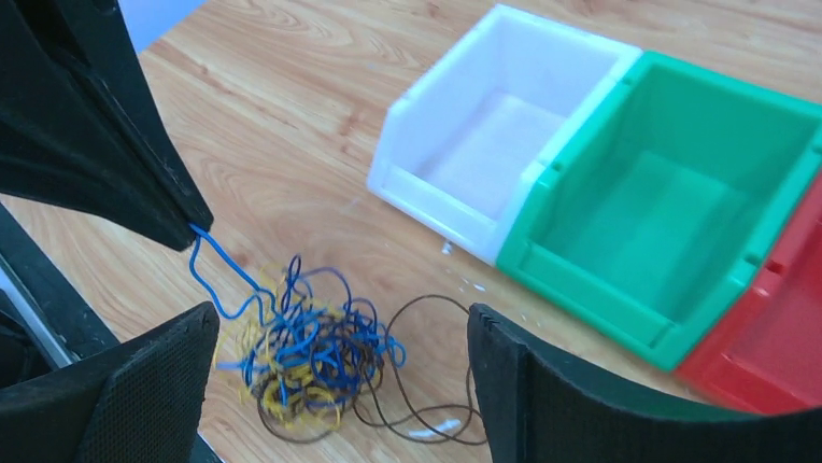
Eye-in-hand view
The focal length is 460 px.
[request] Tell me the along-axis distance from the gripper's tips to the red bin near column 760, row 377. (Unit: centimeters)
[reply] 2.7
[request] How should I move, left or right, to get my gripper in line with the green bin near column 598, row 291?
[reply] right
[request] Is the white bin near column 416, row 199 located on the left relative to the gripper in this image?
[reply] No.
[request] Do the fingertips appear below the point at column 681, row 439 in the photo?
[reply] No.
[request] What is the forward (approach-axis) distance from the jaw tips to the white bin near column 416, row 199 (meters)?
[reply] 0.176
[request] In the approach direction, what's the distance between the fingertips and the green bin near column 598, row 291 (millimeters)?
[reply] 85
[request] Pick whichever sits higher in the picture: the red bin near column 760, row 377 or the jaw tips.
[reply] The jaw tips.
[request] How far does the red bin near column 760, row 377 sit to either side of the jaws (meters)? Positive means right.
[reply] 0.216
